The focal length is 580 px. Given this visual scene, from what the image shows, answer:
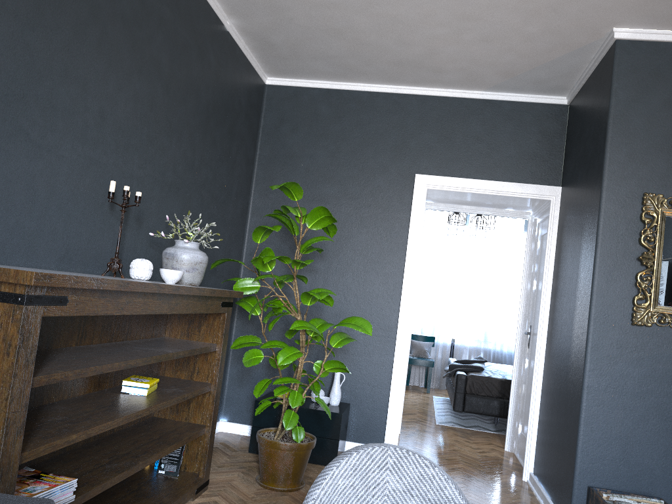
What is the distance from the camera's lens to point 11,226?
217cm

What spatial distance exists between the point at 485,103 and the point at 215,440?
11.2 feet

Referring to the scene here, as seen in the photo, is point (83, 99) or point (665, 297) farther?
point (665, 297)

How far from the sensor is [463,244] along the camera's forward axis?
9542 mm

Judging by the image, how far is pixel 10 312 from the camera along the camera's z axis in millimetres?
1663

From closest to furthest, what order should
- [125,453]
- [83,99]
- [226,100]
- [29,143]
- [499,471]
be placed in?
[29,143] → [83,99] → [125,453] → [226,100] → [499,471]

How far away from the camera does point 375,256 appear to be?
15.6 feet

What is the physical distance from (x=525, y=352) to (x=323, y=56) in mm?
3140

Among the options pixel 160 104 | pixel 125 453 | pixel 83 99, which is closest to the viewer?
pixel 83 99

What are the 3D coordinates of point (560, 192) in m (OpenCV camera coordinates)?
(1.75, -0.54, 4.54)

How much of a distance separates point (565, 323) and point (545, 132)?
5.26ft

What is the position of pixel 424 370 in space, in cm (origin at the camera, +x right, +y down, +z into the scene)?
(139, 170, 907)

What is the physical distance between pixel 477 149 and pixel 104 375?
10.7 ft

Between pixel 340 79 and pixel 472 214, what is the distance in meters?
4.86

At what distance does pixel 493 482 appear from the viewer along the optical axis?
429 cm

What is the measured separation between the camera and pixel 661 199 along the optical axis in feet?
11.0

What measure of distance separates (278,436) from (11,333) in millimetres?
2303

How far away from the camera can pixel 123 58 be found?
279cm

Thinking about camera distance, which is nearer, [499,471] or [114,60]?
[114,60]

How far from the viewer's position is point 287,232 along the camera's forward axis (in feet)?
16.0

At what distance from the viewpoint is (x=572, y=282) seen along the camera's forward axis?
152 inches

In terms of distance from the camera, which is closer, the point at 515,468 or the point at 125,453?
the point at 125,453

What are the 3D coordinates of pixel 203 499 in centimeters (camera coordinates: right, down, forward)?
(-74, 133, 324)
